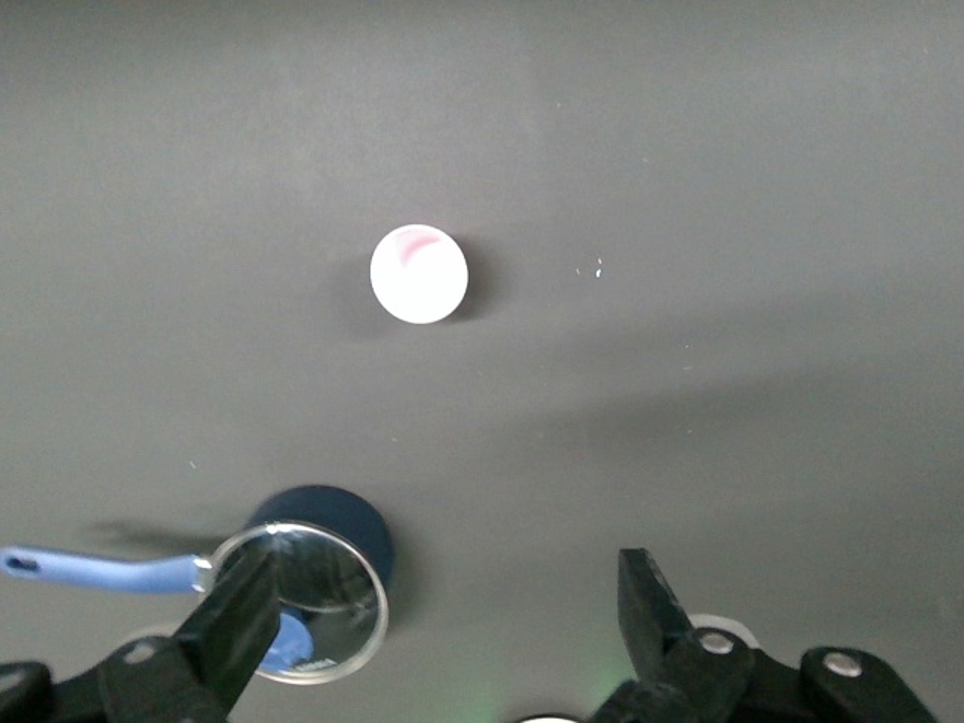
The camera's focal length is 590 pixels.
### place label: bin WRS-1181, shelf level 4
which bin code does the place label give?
The label gives bin WRS-1181.

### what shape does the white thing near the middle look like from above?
round, like a circle

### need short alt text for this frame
gripper above a grey surface with a lidded pot and a white round object

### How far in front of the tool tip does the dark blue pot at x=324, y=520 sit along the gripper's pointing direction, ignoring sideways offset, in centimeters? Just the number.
37

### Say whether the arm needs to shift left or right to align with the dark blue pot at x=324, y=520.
left

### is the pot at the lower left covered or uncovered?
It's covered, with a glass lid that has a blue knob.

